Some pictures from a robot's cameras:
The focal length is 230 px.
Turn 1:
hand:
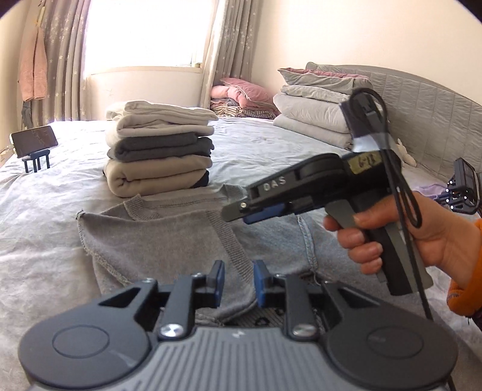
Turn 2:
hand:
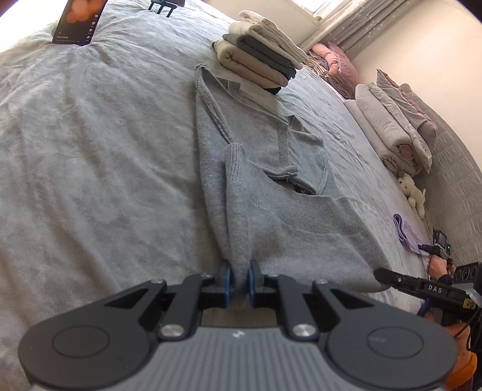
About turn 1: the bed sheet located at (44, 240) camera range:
21cm
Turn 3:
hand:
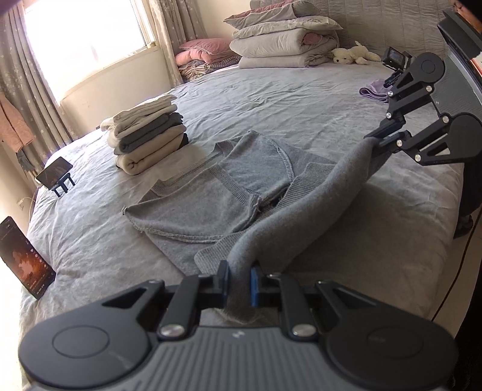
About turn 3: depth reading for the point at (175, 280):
26cm
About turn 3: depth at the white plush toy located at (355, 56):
94cm
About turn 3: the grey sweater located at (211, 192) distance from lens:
37cm
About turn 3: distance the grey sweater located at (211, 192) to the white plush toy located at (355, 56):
127cm
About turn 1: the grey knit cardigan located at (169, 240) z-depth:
25cm
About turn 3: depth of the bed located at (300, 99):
63cm
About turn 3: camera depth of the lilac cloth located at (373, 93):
54cm
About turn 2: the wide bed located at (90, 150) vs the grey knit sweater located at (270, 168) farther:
the grey knit sweater
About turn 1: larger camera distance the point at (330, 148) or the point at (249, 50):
the point at (249, 50)
